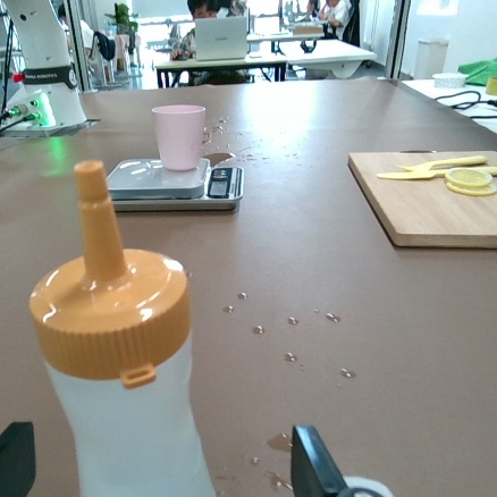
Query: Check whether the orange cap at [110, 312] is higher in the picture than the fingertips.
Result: Yes.
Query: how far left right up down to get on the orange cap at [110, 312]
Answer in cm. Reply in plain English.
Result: 1.4 centimetres to the left and 5.3 centimetres up to line up with the orange cap at [110, 312].
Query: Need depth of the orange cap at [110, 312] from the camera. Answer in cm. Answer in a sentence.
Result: It's roughly 12.7 centimetres from the lens.
